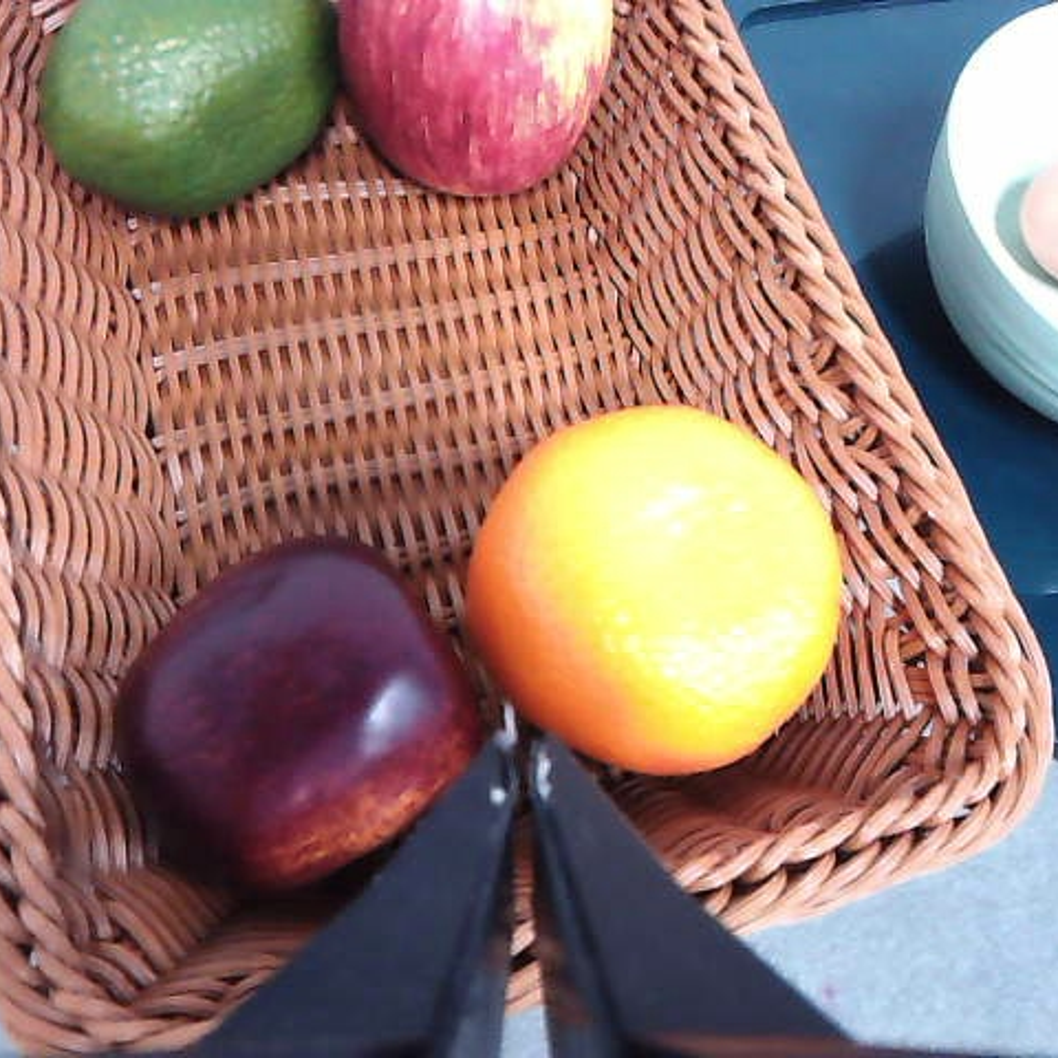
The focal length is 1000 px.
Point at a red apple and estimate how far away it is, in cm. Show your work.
Position in the image: (472, 93)
Edge pixels: (351, 96), (596, 96)
Size in the image = 596 - 351 = 245 px
Real size ≈ 6.3 cm
Depth = focal length * real size / size in the image = 1000 * 6.3 / 245 = 25.7 cm
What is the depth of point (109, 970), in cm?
15.8
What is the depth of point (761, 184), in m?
0.242
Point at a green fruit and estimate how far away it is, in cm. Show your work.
Position in the image: (179, 104)
Edge pixels: (42, 108), (329, 108)
Size in the image = 329 - 42 = 287 px
Real size ≈ 7.0 cm
Depth = focal length * real size / size in the image = 1000 * 7.0 / 287 = 24.4 cm
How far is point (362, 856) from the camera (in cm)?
18.4
